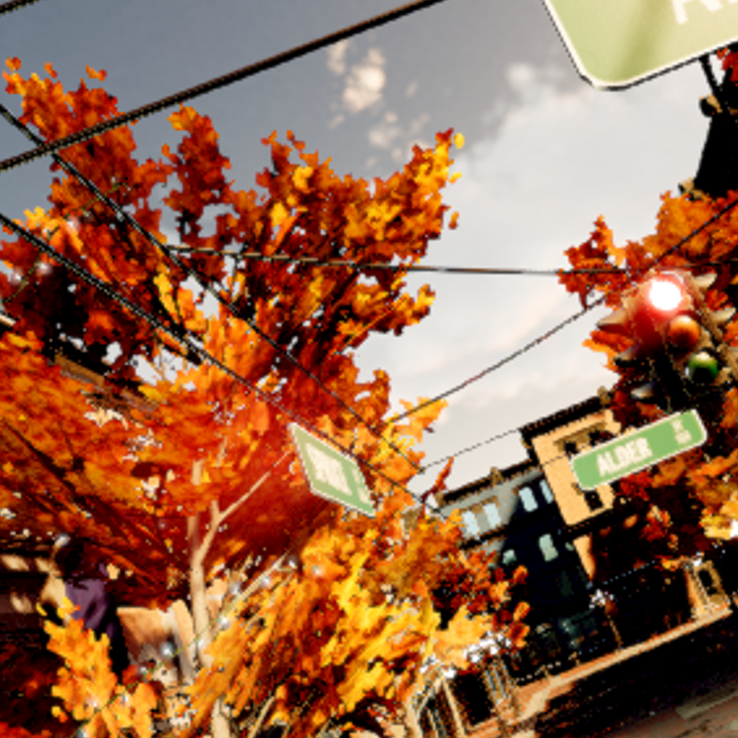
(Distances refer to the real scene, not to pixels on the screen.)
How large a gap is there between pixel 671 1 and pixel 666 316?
3531 mm

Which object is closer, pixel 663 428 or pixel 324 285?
pixel 663 428

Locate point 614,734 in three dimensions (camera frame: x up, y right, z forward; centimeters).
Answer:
(-972, 660, 2154)

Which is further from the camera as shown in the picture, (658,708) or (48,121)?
(658,708)

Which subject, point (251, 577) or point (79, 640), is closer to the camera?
point (79, 640)

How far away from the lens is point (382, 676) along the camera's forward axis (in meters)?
10.4

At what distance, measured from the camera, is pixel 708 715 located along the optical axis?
18.3 m

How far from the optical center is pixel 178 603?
19.1 m

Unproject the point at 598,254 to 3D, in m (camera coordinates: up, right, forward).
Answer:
(2.76, 5.56, 19.32)

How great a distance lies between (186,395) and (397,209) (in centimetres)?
457

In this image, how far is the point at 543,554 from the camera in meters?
63.1

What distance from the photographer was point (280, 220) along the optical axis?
11362 mm

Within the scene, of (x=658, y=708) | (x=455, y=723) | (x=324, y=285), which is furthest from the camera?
(x=455, y=723)

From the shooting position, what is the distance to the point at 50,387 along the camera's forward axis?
9051mm

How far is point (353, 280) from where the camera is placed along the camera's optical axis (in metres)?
12.3

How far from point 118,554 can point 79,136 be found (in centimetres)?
914

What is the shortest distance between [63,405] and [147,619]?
9.62 metres

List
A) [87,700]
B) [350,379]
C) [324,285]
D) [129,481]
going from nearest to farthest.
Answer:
[87,700] < [129,481] < [324,285] < [350,379]

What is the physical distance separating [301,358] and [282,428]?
97 centimetres

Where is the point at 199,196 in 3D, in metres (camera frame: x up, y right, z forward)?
(2.18, -2.03, 11.03)

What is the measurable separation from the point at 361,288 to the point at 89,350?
148 inches

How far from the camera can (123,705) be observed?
10258 millimetres

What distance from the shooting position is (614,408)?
25.0 metres
